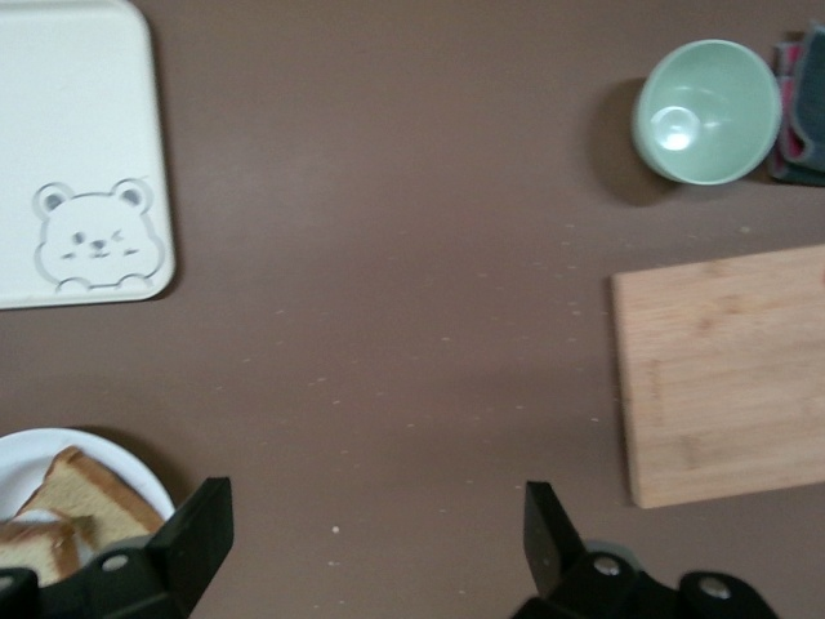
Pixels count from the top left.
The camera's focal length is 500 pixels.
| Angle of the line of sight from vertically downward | 5 degrees |
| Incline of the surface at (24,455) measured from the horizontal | 24 degrees |
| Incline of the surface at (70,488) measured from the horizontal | 12 degrees |
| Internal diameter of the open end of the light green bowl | 4.4 inches |
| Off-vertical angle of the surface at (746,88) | 37 degrees |
